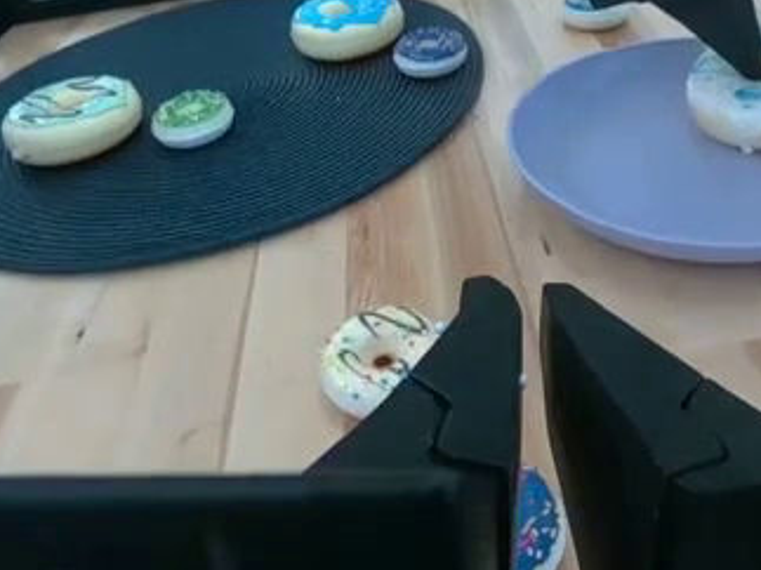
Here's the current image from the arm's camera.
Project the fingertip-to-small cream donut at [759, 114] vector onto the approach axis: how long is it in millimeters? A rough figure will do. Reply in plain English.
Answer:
In the gripper's forward direction, the gap from the tips to the small cream donut at [759, 114] measures 265 mm.
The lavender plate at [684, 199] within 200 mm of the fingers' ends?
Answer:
No.
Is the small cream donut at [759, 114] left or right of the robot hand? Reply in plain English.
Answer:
In this image, the small cream donut at [759, 114] sits on the gripper's right.
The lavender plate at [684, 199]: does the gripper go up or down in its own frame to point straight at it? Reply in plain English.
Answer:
To aim directly at the lavender plate at [684, 199], the end effector must shift, in its own frame, down.
